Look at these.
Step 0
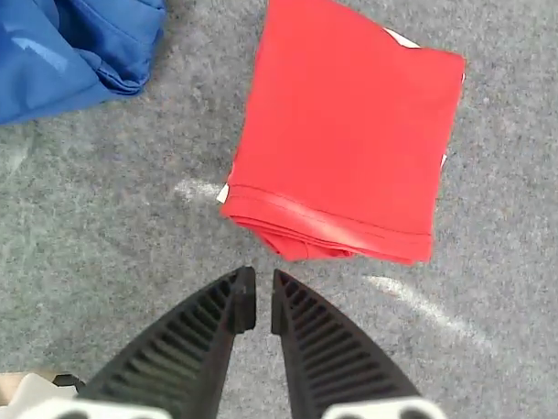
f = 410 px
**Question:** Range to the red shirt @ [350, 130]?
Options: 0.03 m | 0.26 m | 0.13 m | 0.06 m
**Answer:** 0.26 m

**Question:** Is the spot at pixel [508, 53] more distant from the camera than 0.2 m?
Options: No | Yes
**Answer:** Yes

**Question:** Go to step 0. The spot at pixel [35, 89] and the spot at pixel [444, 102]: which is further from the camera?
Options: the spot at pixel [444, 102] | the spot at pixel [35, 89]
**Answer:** the spot at pixel [444, 102]

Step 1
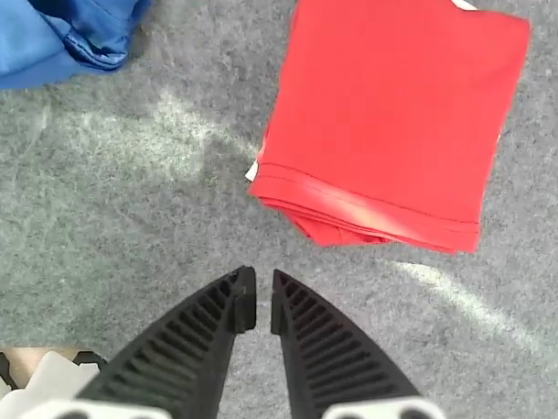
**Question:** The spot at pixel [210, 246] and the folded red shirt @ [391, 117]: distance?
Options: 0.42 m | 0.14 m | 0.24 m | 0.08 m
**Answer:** 0.14 m

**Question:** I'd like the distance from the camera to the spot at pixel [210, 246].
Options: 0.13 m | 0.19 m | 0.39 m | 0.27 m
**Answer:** 0.27 m

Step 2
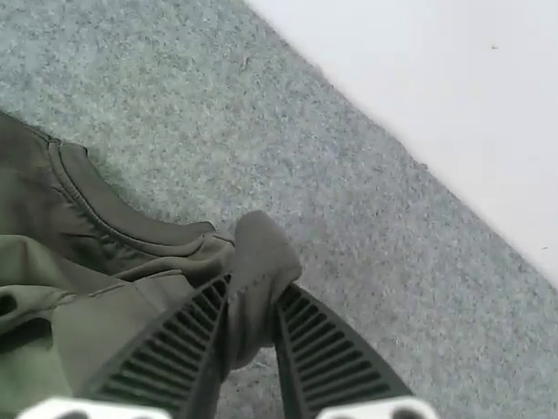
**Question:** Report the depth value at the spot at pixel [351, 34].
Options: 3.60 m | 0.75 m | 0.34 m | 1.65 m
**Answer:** 0.34 m

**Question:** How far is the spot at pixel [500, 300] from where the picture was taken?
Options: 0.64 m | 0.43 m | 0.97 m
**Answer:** 0.43 m

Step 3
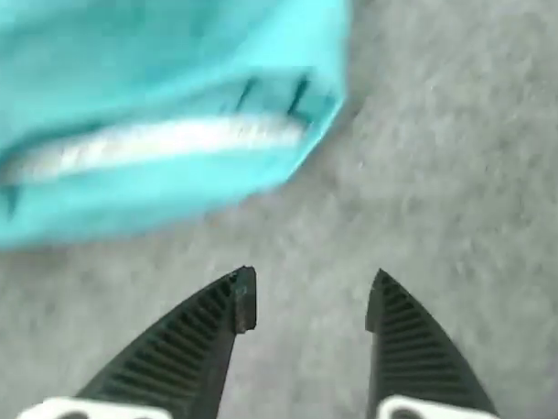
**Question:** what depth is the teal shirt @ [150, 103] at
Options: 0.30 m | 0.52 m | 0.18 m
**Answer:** 0.18 m

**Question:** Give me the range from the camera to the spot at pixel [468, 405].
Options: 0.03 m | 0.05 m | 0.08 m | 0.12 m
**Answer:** 0.08 m

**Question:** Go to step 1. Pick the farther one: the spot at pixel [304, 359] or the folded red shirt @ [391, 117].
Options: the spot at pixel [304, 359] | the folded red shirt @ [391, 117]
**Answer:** the folded red shirt @ [391, 117]

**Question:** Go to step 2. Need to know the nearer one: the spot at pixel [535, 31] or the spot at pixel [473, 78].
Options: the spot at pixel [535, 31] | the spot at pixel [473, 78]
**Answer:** the spot at pixel [535, 31]

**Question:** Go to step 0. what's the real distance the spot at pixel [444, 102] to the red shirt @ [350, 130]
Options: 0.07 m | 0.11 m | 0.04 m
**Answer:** 0.07 m

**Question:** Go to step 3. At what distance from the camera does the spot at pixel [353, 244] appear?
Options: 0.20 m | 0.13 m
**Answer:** 0.20 m

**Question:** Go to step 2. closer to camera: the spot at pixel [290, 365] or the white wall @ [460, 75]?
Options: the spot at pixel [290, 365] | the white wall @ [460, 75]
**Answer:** the spot at pixel [290, 365]

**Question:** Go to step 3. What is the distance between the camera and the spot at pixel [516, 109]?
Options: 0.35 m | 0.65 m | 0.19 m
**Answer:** 0.19 m

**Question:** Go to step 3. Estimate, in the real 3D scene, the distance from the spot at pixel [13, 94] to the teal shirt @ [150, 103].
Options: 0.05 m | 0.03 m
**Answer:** 0.05 m

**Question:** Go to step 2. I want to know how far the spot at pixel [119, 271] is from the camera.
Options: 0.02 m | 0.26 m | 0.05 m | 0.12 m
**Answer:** 0.26 m

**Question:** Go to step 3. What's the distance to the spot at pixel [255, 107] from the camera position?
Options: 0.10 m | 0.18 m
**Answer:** 0.18 m

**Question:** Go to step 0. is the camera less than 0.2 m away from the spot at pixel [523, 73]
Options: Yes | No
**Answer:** No

